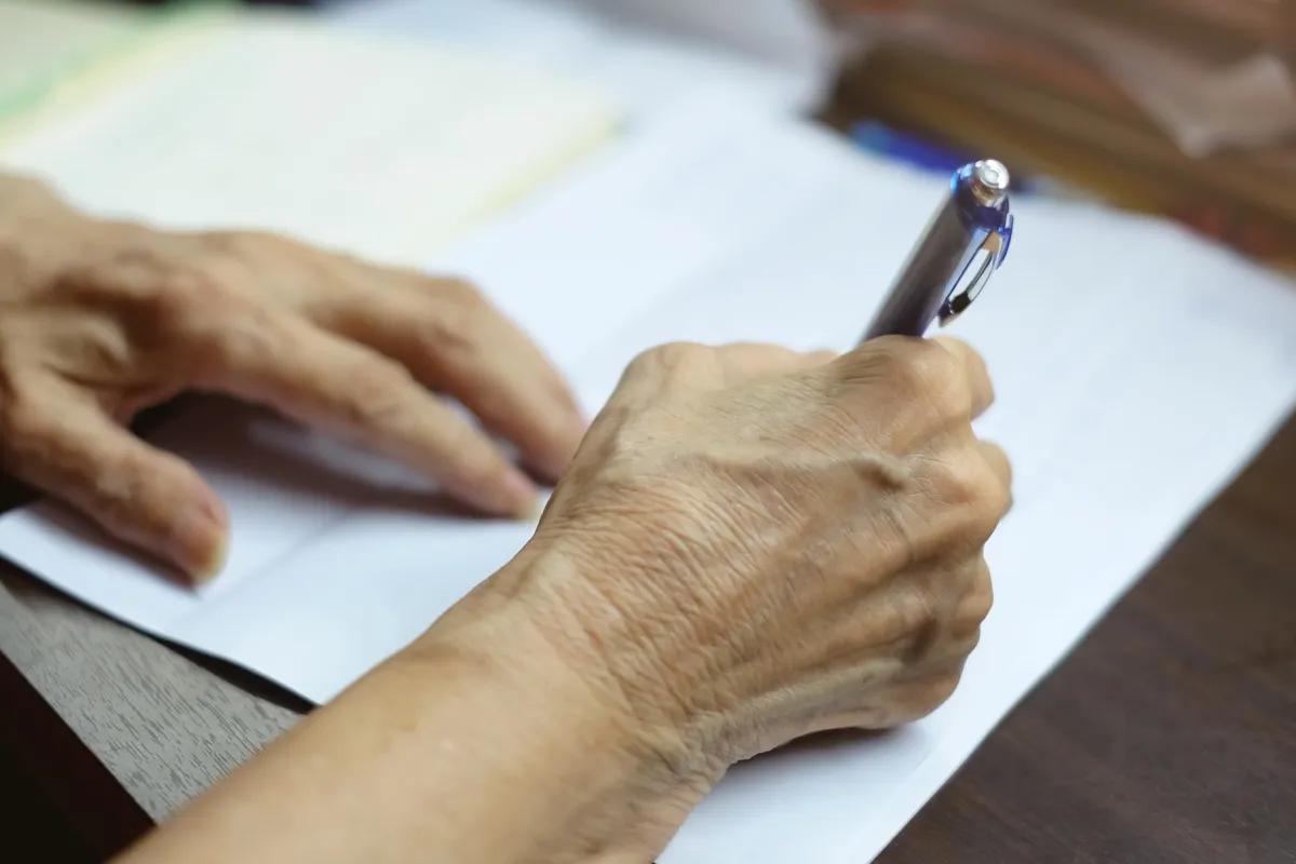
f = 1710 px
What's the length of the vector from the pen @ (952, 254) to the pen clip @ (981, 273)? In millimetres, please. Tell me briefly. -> Approximately 11 mm.
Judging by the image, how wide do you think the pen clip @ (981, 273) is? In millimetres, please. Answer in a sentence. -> That'd be about 5 mm.
